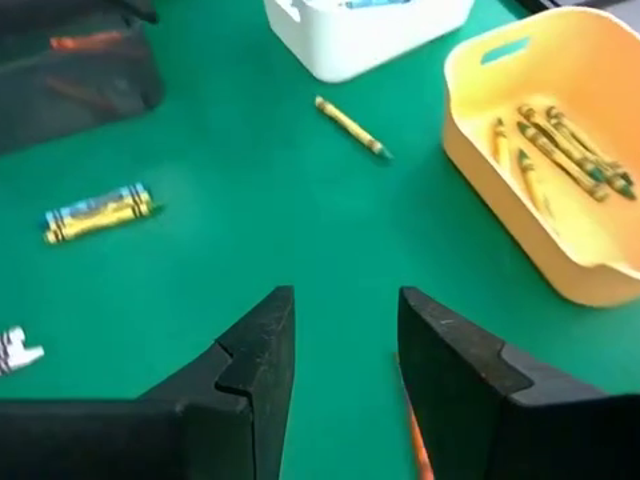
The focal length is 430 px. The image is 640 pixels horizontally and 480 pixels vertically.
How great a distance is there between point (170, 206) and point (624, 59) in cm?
36.1

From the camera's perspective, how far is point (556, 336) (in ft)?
0.942

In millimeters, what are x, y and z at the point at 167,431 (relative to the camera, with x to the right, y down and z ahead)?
(-12, 15, 34)

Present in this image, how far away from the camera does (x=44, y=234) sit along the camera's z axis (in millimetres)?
335

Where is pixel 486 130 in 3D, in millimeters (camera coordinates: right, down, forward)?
(140, -93, 367)

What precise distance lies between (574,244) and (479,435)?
0.963 feet

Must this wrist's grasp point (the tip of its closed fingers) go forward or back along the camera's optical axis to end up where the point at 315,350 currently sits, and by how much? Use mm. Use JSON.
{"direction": "forward", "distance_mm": 178}

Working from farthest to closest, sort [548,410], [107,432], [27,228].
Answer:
[27,228]
[548,410]
[107,432]

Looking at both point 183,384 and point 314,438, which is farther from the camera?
point 314,438

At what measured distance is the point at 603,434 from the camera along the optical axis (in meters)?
0.044

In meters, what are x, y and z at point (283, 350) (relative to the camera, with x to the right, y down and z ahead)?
(-0.007, 0.020, 0.080)

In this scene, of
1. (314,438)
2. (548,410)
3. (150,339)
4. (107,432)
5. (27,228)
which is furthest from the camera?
(27,228)

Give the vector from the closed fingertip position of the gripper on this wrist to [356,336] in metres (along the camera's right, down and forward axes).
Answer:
(0.015, 0.047, 0.182)

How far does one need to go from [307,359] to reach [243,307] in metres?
0.058

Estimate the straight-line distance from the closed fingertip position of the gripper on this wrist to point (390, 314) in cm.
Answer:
19.5

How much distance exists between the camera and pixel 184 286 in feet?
1.021

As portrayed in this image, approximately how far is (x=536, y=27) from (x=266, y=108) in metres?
0.226

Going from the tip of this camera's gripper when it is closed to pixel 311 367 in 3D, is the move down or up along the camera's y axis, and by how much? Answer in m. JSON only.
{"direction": "down", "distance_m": 0.065}

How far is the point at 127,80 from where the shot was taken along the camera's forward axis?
0.356 metres

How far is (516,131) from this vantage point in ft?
1.197

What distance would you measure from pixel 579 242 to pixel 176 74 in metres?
0.381

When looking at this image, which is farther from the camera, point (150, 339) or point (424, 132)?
point (424, 132)

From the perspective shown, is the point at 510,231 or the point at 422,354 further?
the point at 510,231

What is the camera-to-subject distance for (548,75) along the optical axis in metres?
0.362

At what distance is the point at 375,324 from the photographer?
29.4 cm

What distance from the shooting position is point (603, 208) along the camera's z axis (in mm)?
328

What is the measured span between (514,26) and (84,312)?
372 mm
